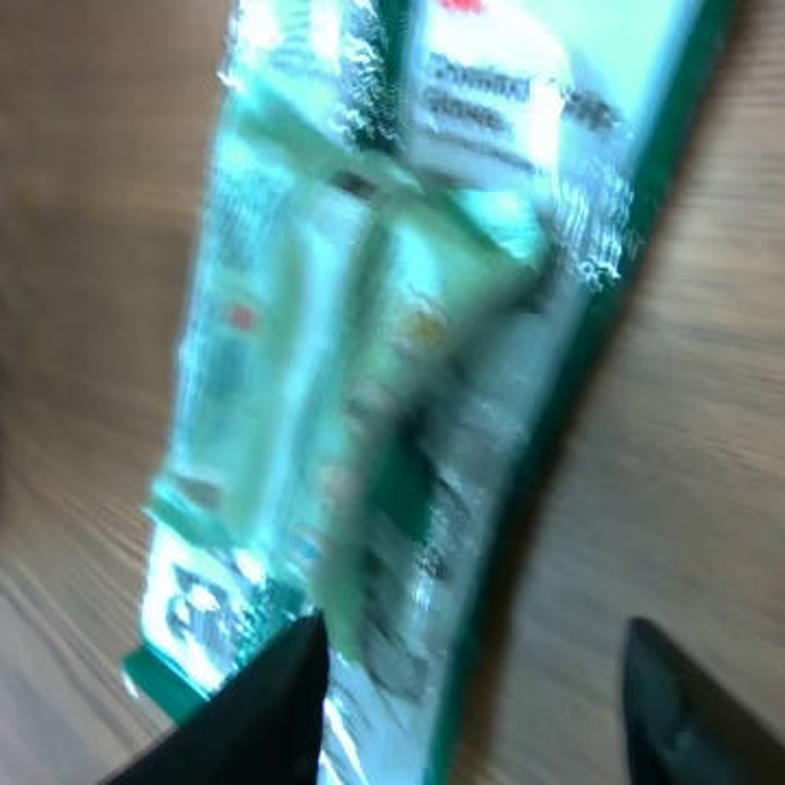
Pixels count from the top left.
**Question:** What planar nudge makes the fingers point straight at the package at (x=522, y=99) in inches? Return JSON. Positive means right and up.
**Answer:** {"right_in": 0.4, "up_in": 2.6}

**Question:** How far is it, along the gripper's heading, from the fingertips to the package in inches? Return JSON.
**Answer:** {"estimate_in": 3.1}

